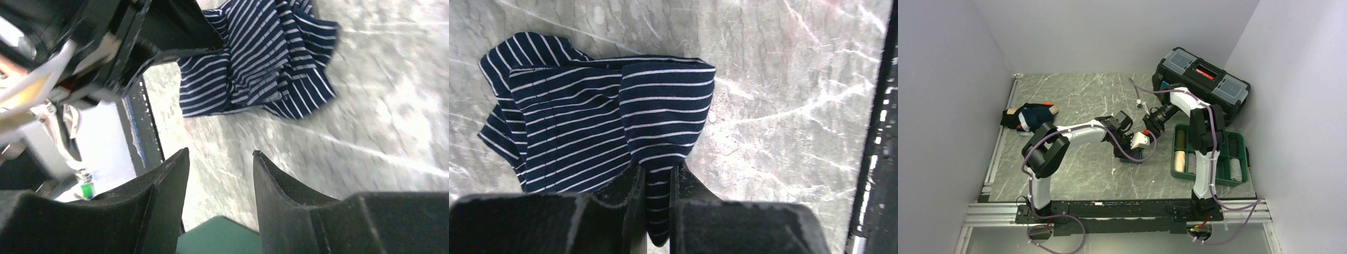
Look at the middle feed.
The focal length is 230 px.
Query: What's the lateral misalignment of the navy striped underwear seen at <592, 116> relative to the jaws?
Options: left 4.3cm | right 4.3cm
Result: left 4.3cm
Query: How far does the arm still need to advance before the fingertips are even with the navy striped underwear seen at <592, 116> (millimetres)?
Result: 12mm.
